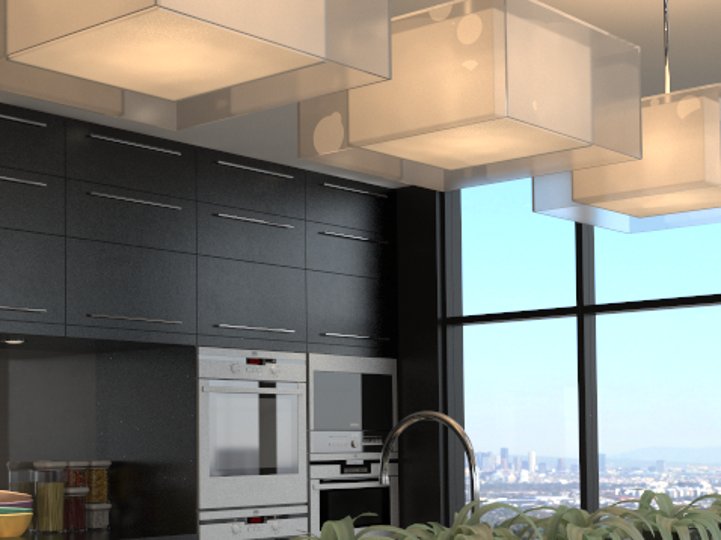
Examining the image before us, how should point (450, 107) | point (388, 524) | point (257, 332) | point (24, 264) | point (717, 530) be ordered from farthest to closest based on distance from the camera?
point (388, 524)
point (257, 332)
point (24, 264)
point (717, 530)
point (450, 107)

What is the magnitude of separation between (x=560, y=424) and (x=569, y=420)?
0.05 metres

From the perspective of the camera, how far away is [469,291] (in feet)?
22.1

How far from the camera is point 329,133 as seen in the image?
2901 millimetres

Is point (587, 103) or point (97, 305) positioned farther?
point (97, 305)

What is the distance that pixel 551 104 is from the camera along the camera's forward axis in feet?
8.99

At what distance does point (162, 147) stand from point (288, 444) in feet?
4.90

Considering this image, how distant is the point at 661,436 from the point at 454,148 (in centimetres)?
336

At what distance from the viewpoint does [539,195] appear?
368 centimetres

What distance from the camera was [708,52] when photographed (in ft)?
15.3

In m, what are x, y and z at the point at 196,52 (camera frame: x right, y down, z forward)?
(-0.27, -0.36, 2.25)

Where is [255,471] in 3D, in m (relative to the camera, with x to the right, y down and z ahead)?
(-0.48, 0.91, 5.97)

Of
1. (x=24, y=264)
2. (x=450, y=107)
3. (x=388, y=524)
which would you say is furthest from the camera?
(x=388, y=524)

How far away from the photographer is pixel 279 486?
20.0 ft

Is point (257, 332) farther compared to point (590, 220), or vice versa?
point (257, 332)

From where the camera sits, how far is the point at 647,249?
6144mm

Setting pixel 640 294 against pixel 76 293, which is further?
pixel 640 294

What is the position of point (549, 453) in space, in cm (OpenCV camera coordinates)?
(90, 88, 636)

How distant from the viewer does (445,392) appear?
6.72 meters

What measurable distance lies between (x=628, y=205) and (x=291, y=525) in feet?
9.54

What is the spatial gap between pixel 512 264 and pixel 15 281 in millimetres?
2577

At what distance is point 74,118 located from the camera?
5396mm

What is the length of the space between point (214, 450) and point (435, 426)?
53.2 inches
